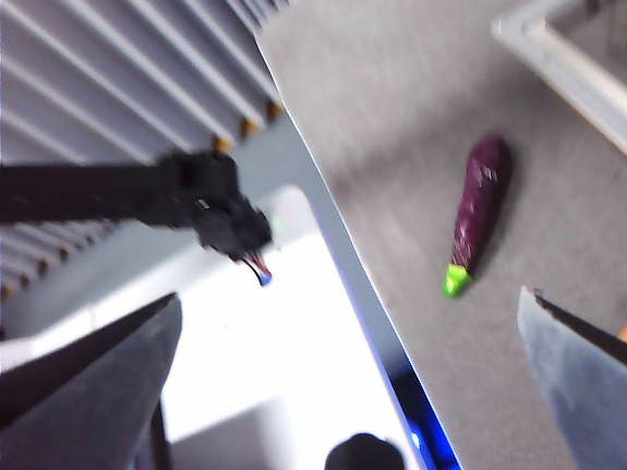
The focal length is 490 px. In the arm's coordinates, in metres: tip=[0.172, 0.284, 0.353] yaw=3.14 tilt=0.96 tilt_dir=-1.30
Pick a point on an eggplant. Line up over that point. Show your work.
Eggplant: at (477, 211)
Spot straight below the gripper: (503, 450)
Offset right in the image ≈ 0.008 m, after correcting for the viewing angle (in raw pixels, the point is left of the landing spot)
Offset up in the image ≈ 0.201 m
Image right, in the arm's axes = (cos(yaw), sin(yaw)) = (cos(3.14), sin(3.14)) = (-1.000, 0.002)
Image up, in the arm's axes = (-sin(yaw), cos(yaw)) = (-0.002, -1.000)
Move = offset right × image right + offset up × image up = 0.008 × (-1.000, 0.002) + 0.201 × (-0.002, -1.000) = (-0.008, -0.201) m
New position = tip + move = (0.172, 0.284) + (-0.008, -0.201) = (0.164, 0.083) m
Length of the move = √((-0.008)² + (-0.201)²) = 0.201 m
Lined up before the move (within 0.02 m)? 0.201 ≥ 0.02, so no
